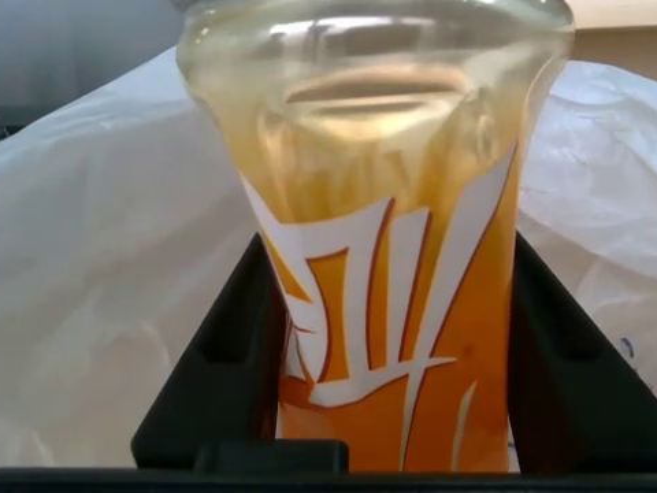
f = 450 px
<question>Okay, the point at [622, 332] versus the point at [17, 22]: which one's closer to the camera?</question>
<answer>The point at [622, 332].</answer>
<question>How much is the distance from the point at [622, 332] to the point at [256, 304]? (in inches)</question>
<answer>Approx. 7.1 inches.</answer>
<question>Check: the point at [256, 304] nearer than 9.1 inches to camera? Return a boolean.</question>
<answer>True</answer>
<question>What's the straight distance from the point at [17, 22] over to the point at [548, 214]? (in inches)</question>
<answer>Approx. 16.4 inches.</answer>
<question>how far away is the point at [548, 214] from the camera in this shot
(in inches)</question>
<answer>Approx. 7.0 inches.</answer>
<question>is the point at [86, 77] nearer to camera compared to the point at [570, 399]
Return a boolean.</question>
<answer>False</answer>
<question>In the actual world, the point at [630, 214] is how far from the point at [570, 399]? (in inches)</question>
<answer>Approx. 5.3 inches.</answer>
